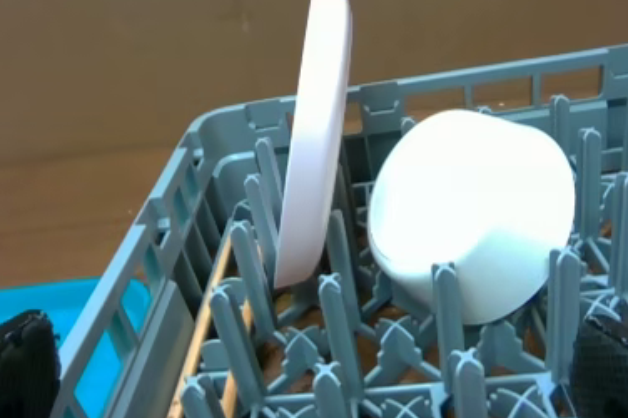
Input: Check the distance from my fingertips to the large plate near (316, 131). Reply in plain English.
Output: From the end effector fingertips to the large plate near (316, 131) it is 157 millimeters.
Input: Is the bowl near (471, 206) still farther away than 110 millimeters along the line the tool tip is pointing?
Output: yes
Input: is it lined up with the bowl near (471, 206) within 50 millimeters or not
Output: no
